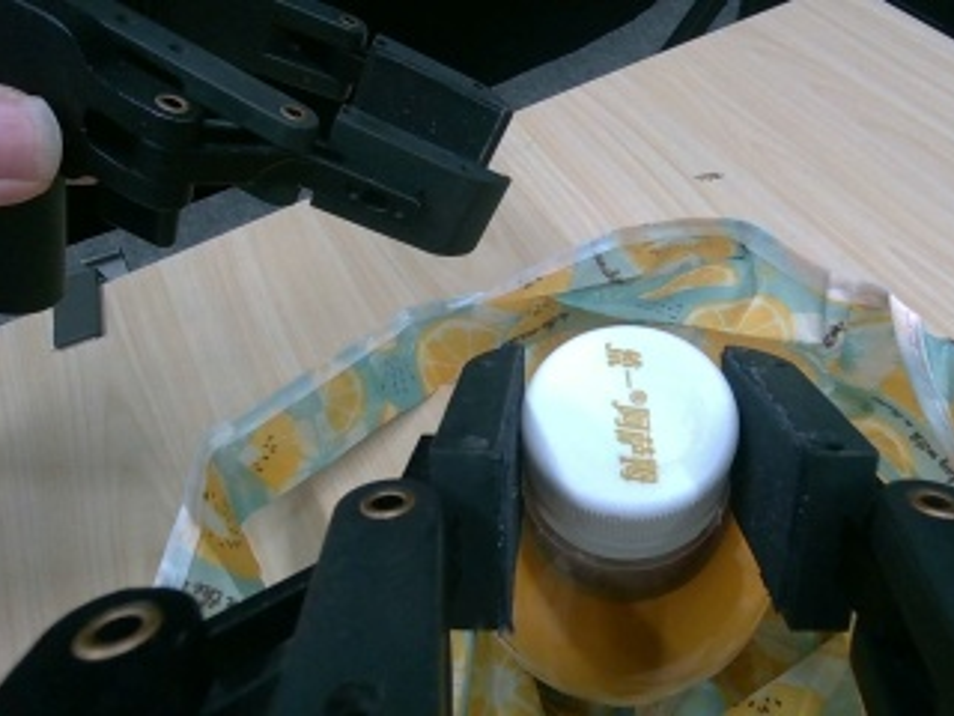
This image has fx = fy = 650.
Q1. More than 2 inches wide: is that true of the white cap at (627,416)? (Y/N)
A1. N

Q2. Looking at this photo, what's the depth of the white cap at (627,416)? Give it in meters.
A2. Estimated at 0.073 meters.

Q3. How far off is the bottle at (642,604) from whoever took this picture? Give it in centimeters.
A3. 8.3 centimeters from the camera.

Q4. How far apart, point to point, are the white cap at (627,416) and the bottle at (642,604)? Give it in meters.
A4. Roughly 0.027 meters in a straight line.

